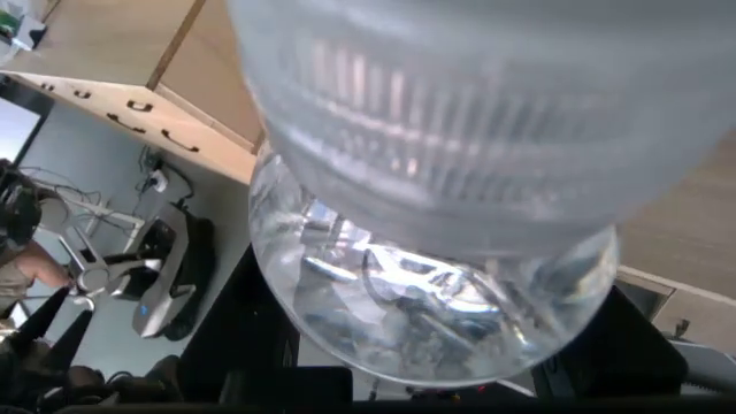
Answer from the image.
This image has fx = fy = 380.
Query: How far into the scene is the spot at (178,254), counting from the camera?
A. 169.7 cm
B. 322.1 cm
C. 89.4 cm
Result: A. 169.7 cm
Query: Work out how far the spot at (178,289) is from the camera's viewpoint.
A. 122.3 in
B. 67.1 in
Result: B. 67.1 in
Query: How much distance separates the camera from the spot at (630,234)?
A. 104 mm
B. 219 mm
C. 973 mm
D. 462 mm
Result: D. 462 mm
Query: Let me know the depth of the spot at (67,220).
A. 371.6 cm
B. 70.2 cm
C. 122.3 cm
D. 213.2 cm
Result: C. 122.3 cm
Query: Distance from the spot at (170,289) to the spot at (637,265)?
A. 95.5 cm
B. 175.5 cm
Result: B. 175.5 cm
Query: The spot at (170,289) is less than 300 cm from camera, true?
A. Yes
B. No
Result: A. Yes
